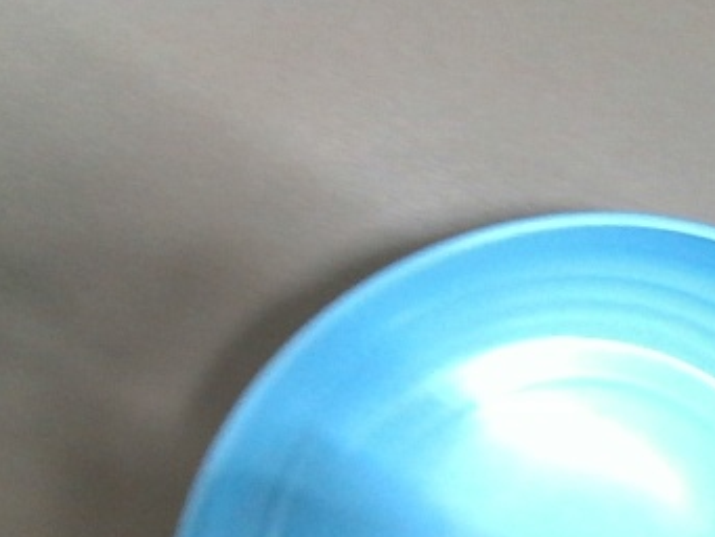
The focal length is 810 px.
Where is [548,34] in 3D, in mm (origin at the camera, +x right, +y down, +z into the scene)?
(47, -57, 206)

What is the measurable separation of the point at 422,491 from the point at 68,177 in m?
0.117

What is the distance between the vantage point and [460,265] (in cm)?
18.3

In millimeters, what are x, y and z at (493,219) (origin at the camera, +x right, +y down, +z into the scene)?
(34, -12, 206)

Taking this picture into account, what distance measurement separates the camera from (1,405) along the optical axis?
0.659 feet

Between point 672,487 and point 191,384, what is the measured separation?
125 mm

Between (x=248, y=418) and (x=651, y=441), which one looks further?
(x=651, y=441)

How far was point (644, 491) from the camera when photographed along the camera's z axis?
0.200 metres

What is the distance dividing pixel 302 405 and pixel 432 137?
7.3 cm

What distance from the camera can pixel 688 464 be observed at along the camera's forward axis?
20.1 centimetres

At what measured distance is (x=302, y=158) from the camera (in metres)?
0.204

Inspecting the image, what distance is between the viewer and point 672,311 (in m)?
0.196

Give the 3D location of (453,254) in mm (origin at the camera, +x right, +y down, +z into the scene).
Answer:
(21, -3, 177)

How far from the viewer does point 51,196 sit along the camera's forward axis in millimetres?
202

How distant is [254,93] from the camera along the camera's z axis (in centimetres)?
20.4

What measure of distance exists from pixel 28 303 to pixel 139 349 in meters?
0.029

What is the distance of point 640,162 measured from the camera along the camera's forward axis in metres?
0.206

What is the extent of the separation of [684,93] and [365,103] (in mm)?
80

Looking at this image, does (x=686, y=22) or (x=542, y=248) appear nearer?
(x=542, y=248)

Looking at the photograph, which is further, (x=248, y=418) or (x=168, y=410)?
(x=168, y=410)

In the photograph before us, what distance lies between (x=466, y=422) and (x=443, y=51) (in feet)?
0.301
